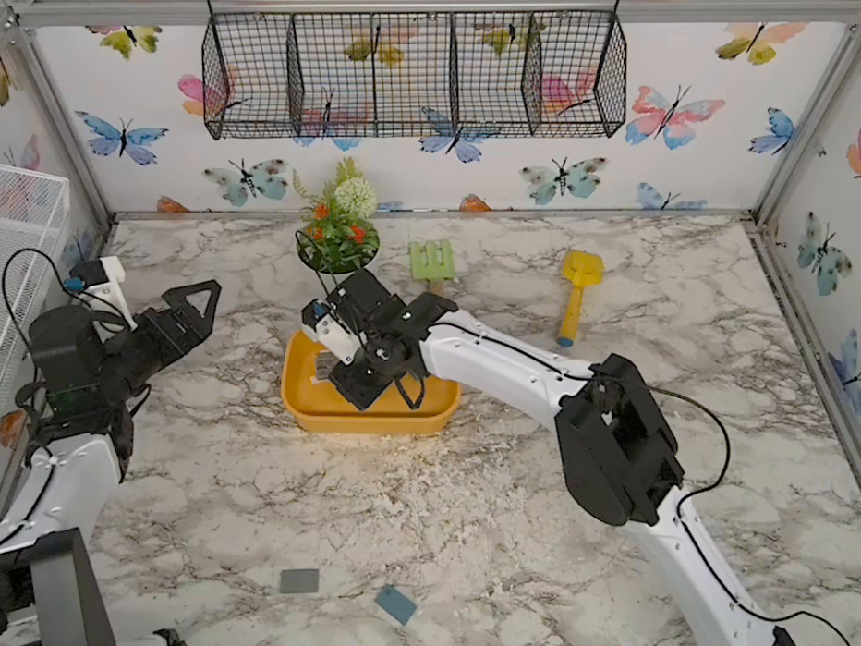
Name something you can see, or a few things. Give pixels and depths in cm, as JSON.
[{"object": "grey flat eraser", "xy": [294, 579], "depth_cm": 85.2}, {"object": "teal eraser", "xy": [390, 598], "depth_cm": 83.0}, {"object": "yellow plastic storage box", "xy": [317, 406], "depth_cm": 99.6}, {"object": "green toy rake", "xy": [434, 262], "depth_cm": 117.1}, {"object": "yellow toy shovel", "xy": [582, 271], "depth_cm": 112.5}, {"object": "potted plant white pot", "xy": [338, 232], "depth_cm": 98.3}]
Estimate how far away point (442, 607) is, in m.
0.828
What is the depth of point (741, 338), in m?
1.074
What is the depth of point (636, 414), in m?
0.607
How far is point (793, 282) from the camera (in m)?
1.206
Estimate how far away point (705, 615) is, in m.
0.639
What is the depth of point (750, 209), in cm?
126.8
